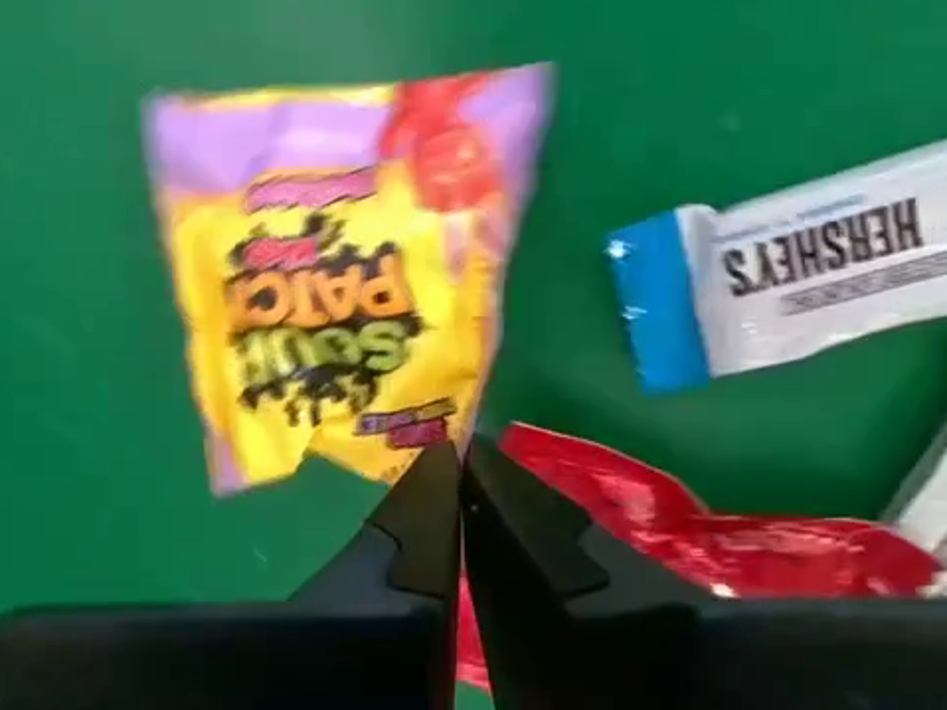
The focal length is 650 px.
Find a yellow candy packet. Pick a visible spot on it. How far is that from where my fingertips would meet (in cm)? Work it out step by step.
Where the fingertips would meet: pixel (467, 468), depth ≈ 10.9 cm
Yellow candy packet: pixel (343, 190), depth ≈ 11.5 cm
Ahead = object depth - fingertip depth = 11.5 - 10.9 = 0.6 cm
Right of the fingertips ≈ -2.2 cm
Down from the fingertips ≈ -4.8 cm
Total distance = sqrt(ahead^2 + right^2 + down^2) = sqrt(0.6^2 + (-2.2)^2 + (-4.8)^2) = 5.3 cm
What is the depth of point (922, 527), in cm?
12.1
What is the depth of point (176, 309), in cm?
14.6
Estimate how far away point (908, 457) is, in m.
0.128
